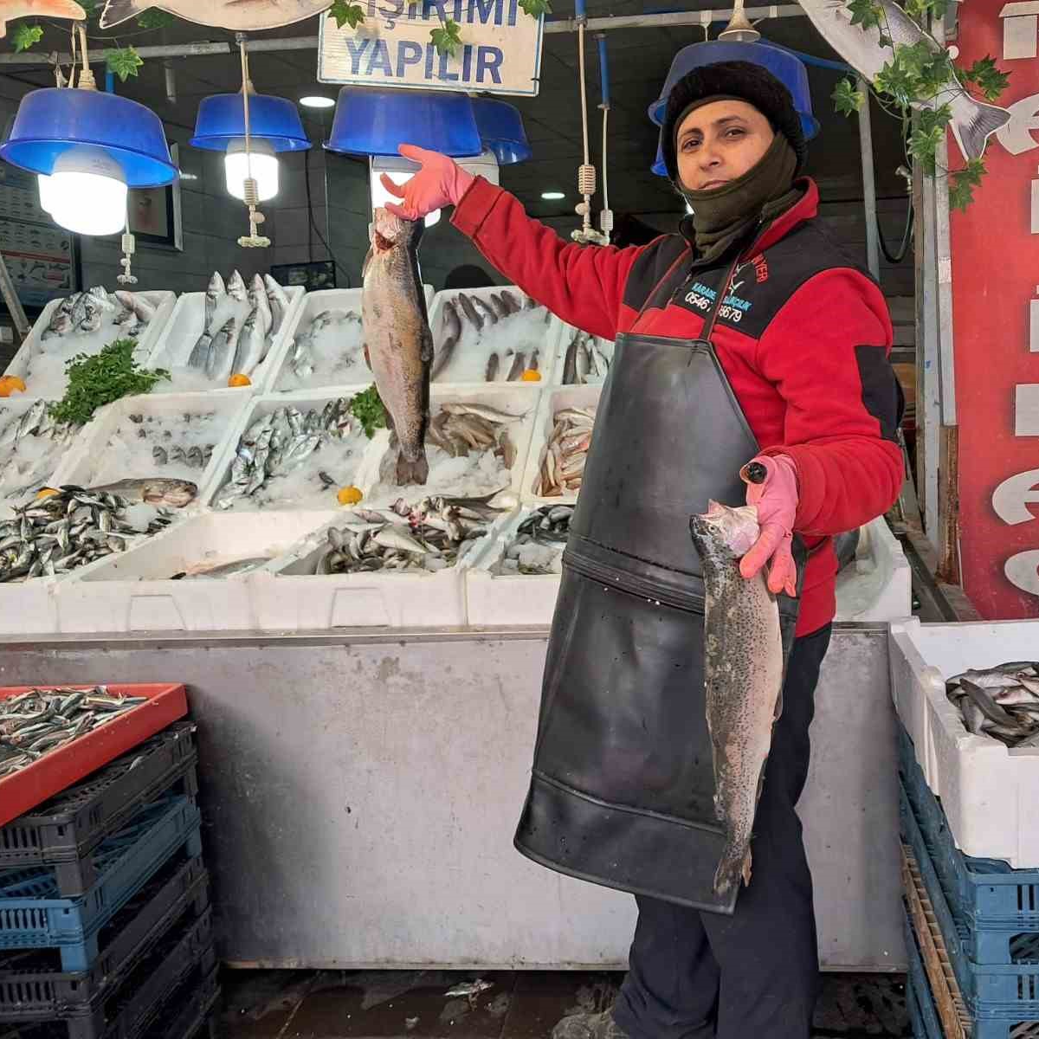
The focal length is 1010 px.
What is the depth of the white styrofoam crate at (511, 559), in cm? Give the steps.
Edges: (524, 507), (524, 629)
True size ≈ 38.1 cm
Apparent size = 629 - 507 = 122 px
Depth = focal length · true size / apparent size = 1010 · 38.1 / 122 = 315.4 cm
